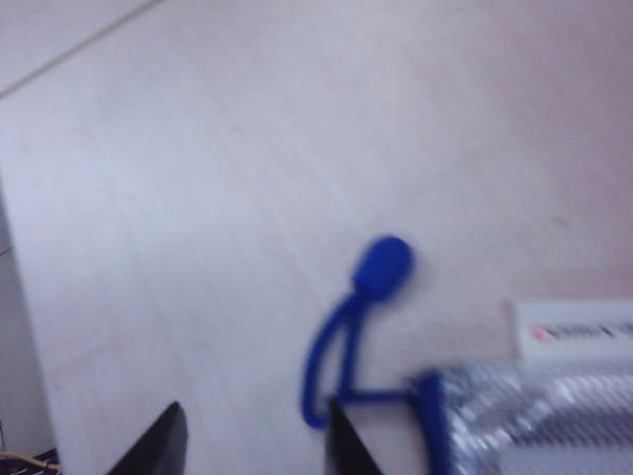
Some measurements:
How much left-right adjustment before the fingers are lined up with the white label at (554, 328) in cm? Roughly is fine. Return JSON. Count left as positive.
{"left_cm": -8}
